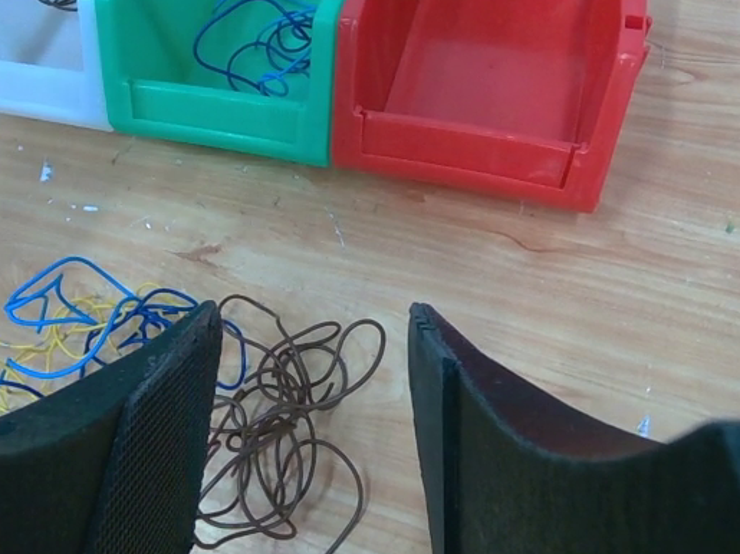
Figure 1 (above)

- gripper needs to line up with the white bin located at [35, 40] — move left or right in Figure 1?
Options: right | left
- left
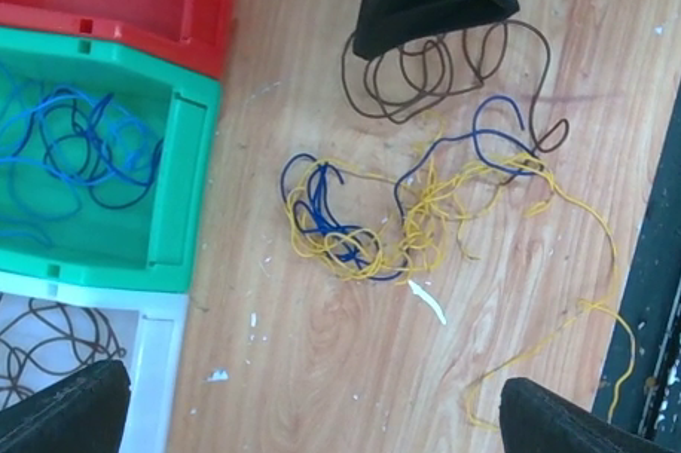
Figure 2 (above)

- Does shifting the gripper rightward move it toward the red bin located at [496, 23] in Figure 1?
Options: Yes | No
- Yes
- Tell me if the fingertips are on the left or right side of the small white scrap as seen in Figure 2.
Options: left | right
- left
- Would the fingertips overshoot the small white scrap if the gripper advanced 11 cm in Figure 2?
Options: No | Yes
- No
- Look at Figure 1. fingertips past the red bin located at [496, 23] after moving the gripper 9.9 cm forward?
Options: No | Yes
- No
